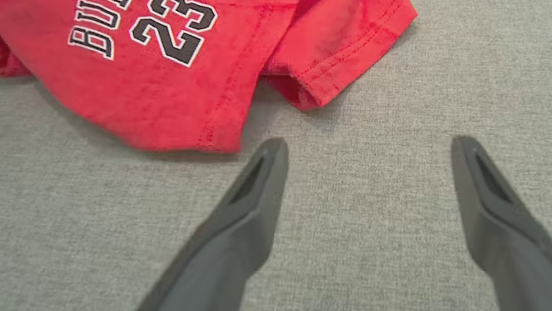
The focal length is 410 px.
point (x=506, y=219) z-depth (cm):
7.4
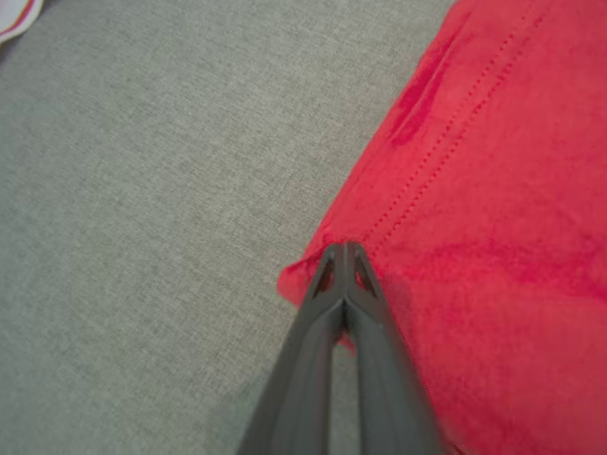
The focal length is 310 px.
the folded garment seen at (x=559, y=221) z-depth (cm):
11.2
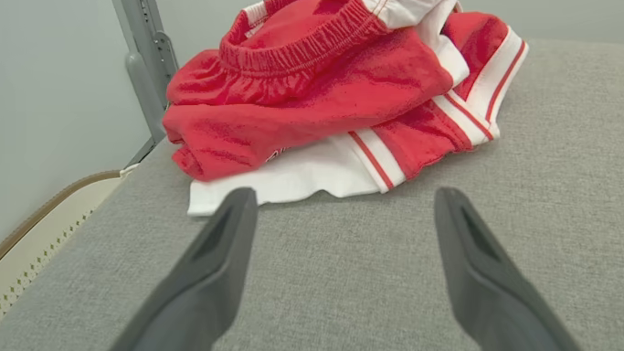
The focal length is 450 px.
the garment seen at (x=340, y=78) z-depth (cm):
27.6
